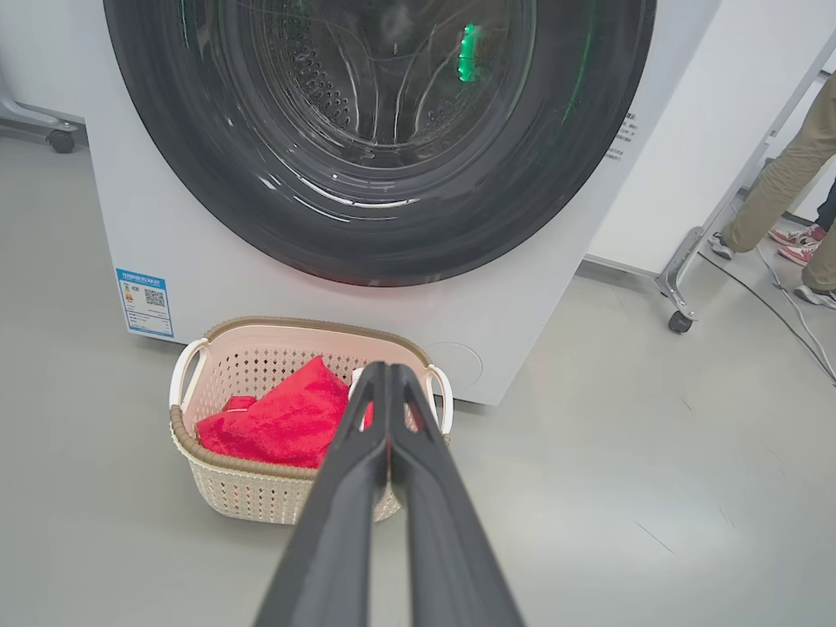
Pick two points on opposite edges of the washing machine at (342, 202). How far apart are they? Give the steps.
Actual span ≈ 56.2 cm
Endpoints: (100, 202), (610, 202)
Span in pixels = 610 - 100 = 510 px
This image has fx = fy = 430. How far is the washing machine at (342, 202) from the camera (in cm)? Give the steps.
Depth = focal length · actual span / span in pixels = 430 · 56.2 / 510 = 47.4 cm
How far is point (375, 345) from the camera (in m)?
0.512
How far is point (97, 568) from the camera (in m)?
0.361
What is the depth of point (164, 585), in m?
0.372
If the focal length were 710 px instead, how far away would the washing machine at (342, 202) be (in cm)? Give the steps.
Depth = focal length · actual span / span in pixels = 710 · 56.2 / 510 = 78.2 cm
